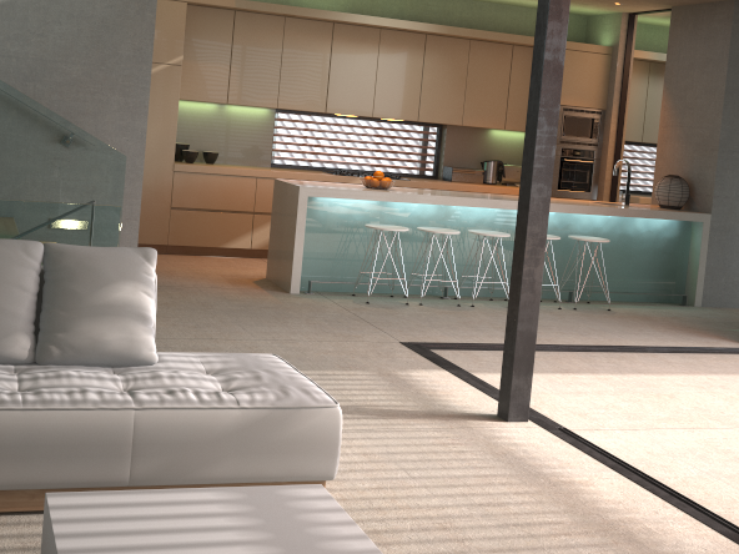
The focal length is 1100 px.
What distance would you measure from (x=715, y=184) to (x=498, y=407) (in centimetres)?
554

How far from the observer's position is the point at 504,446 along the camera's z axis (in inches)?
211

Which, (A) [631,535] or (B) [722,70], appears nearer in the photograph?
(A) [631,535]

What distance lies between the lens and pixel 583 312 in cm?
966

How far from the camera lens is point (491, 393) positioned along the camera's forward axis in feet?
20.9

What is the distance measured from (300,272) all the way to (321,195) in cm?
67

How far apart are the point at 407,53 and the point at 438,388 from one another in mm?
6042

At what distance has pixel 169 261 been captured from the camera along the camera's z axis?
411 inches

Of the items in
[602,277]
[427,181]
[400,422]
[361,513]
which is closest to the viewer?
[361,513]

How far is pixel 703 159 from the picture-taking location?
10667 mm

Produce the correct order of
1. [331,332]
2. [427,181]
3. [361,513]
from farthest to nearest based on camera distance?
[427,181] → [331,332] → [361,513]

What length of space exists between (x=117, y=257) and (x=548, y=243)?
5749 millimetres

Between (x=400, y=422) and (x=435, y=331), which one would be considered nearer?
(x=400, y=422)

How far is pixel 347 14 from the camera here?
36.4 feet

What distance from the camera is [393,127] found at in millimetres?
12281

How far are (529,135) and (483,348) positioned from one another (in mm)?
2391

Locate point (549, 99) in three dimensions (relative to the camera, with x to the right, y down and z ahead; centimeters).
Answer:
(92, -91, 558)

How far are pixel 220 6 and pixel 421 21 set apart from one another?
241 cm

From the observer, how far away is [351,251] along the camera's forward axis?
953cm

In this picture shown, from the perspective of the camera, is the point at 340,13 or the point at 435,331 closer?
the point at 435,331

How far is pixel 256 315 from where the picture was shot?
8.13 metres

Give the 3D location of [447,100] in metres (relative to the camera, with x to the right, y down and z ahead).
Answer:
(0.85, -1.92, 11.87)

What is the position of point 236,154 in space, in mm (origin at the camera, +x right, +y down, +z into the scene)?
(-1402, -1297, 11570)
